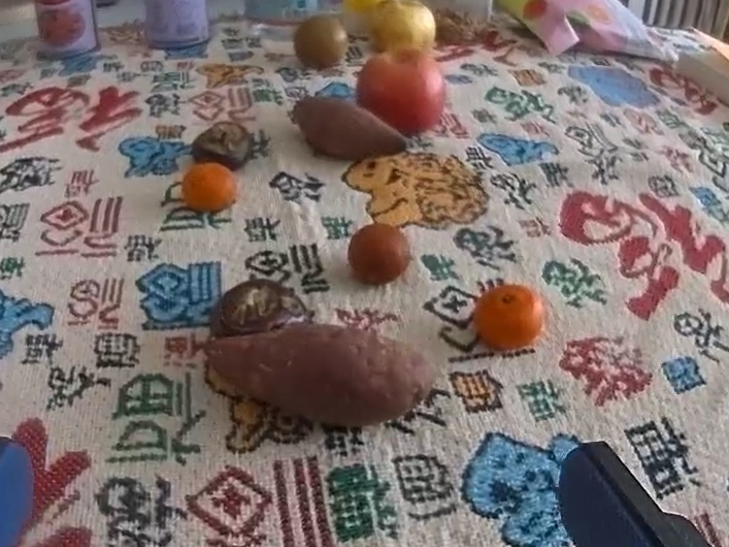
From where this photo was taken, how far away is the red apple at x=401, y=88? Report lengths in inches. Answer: 16.8 in
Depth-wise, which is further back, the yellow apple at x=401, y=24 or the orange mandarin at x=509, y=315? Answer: the yellow apple
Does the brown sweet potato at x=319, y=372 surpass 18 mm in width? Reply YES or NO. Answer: YES
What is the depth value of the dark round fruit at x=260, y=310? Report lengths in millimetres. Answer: 280 mm
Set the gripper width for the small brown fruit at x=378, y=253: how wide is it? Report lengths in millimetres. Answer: 32 mm
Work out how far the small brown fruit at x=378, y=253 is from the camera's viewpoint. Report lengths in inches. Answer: 12.4 in
